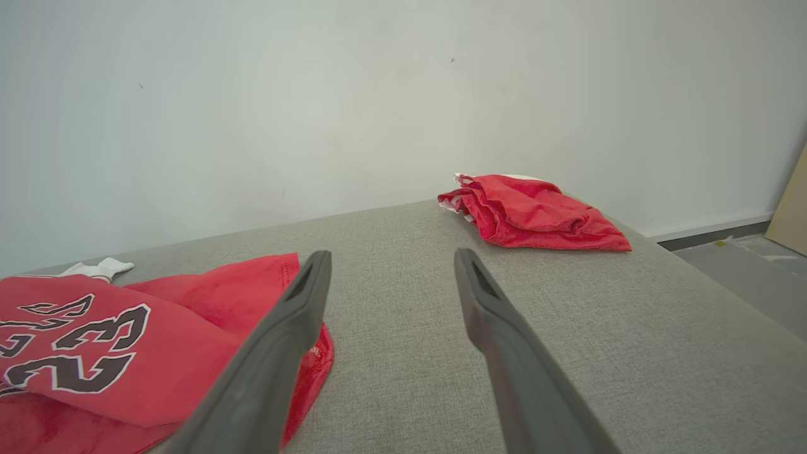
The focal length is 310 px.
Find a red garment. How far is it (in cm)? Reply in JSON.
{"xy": [522, 212], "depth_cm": 31.7}
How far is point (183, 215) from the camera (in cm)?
63.6
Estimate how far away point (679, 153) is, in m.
0.699
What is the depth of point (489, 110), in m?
0.612
